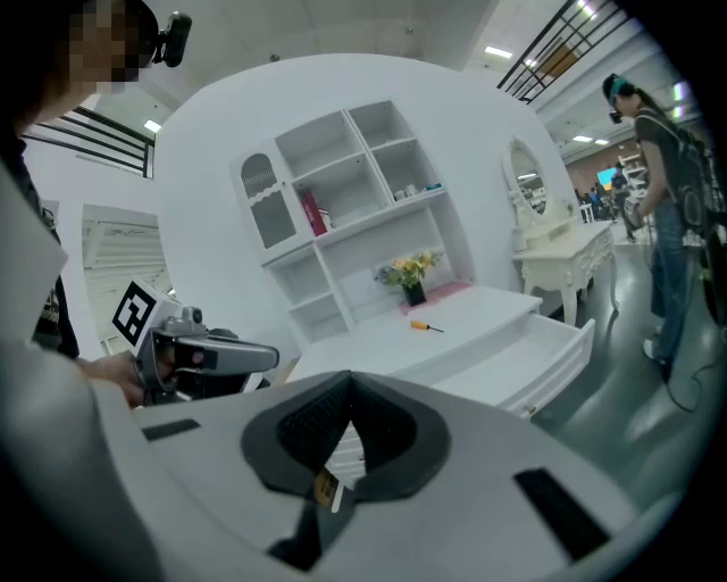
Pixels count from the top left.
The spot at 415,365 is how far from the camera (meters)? 0.465 m.
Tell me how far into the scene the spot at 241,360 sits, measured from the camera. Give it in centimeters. 14.6 cm.
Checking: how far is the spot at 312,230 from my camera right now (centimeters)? 83.5 cm.
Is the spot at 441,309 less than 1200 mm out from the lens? Yes.
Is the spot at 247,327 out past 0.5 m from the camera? Yes.
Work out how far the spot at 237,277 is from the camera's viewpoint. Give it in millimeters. 1070 mm.
